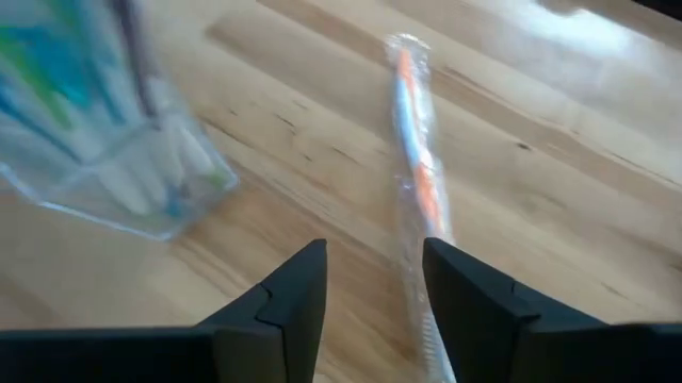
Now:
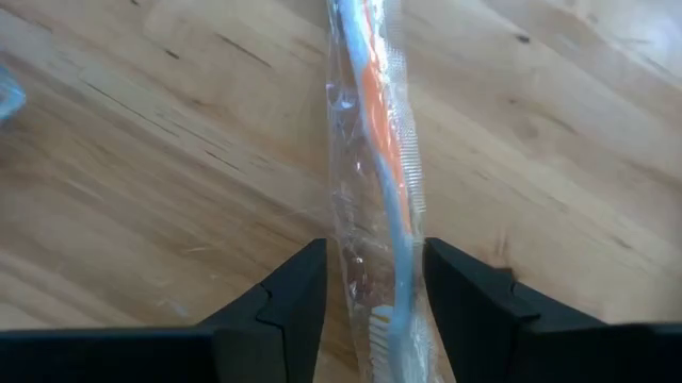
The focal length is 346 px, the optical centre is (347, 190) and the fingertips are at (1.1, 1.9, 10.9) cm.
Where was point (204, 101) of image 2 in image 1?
[324, 184]
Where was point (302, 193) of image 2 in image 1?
[379, 239]
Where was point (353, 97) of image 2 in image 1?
[410, 182]
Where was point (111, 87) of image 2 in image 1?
[277, 176]
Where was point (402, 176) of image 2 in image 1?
[441, 230]
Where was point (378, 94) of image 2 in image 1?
[426, 181]
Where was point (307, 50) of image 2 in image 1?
[383, 156]
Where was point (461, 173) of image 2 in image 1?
[482, 232]
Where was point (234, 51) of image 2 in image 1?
[342, 157]
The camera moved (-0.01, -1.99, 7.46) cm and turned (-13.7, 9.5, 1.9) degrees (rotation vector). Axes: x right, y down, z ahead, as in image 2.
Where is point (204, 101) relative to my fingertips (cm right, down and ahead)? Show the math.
Same point in image 1: (324, 184)
Lens distortion: small
Without the rotation = (324, 184) rotated by (13.7, -9.5, -1.9) degrees = (261, 100)
Shift in x = 261 - 204 = 57 px
Pixels from centre = 261 - 347 = -86 px
Depth = (focal length · move right - pixels from centre · move ahead) / shift = (346 · (-0.01) - (-86) · 7.46) / 57 = (-3.46 - (-641.56)) / 57 = 638.1 / 57 = 11.2 cm
Right of the camera = (x - centre x) · depth / focal length = (204 - 347) · 11.2 / 346 = -4.6 cm
Down from the camera = (y - centre y) · depth / focal length = (101 - 190) · 11.2 / 346 = -2.9 cm
From the fingertips = (right, down, depth) - fingertips = (-4.6, -2.9, 11.2) - (1.1, 1.9, 10.9) = (-5.7, -4.8, 0.3) cm
Would closing now pinch that exact spot? no
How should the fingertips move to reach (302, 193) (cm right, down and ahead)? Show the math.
Same point in image 1: (379, 239)
Lens distortion: small
Without the rotation = (379, 239) rotated by (13.7, -9.5, -1.9) degrees = (321, 156)
Shift in y = 156 - 193 = -37 px
Pixels from centre = 156 - 190 = -34 px
Depth = (focal length · move down - pixels from centre · move ahead) / shift = (346 · (-1.99) - (-34) · 7.46) / (-37) = (-688.54 - (-253.64)) / (-37) = -434.9 / (-37) = 11.8 cm
Right of the camera = (x - centre x) · depth / focal length = (302 - 347) · 11.8 / 346 = -1.5 cm
Down from the camera = (y - centre y) · depth / focal length = (193 - 190) · 11.8 / 346 = 0.1 cm
From the fingertips = (right, down, depth) - fingertips = (-1.5, 0.1, 11.8) - (1.1, 1.9, 10.9) = (-2.6, -1.8, 0.9) cm
Would closing now pinch that exact spot? maybe
